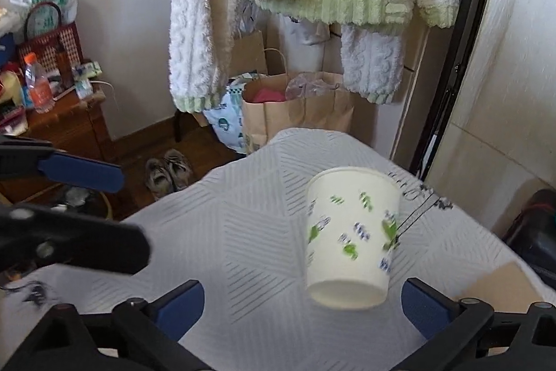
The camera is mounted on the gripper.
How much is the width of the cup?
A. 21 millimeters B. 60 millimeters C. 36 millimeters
B.
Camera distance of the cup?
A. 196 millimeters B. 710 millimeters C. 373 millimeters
A.
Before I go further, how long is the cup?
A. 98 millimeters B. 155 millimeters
A.
